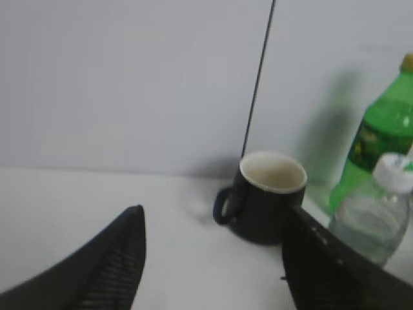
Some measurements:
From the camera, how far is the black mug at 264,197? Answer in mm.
Close to 343 millimetres.

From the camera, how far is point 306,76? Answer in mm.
Close to 407 millimetres.

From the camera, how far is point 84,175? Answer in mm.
Close to 452 millimetres.

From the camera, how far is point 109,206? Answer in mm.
Close to 406 millimetres.

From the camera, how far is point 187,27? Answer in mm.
Close to 366 millimetres.

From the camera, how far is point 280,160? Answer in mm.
Close to 400 millimetres.

